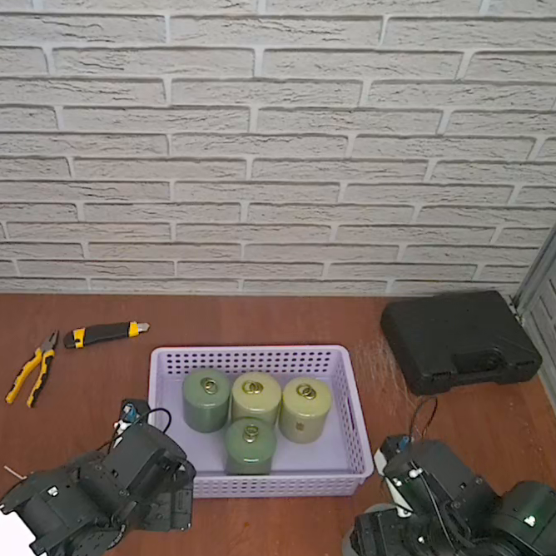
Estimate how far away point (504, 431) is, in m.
1.039
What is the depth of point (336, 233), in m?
1.154
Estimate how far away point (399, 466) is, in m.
0.580
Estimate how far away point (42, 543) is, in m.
0.494
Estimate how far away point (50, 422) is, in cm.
106.0
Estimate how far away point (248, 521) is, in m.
0.933
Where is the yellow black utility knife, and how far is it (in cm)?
(79, 338), 113.6 cm
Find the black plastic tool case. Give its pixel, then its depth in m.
(438, 343), 1.081 m
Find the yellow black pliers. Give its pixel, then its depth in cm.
(43, 356), 110.9 cm
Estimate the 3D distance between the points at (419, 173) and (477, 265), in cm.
27.2
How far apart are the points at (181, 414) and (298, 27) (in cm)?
61.7
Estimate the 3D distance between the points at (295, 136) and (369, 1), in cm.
22.3
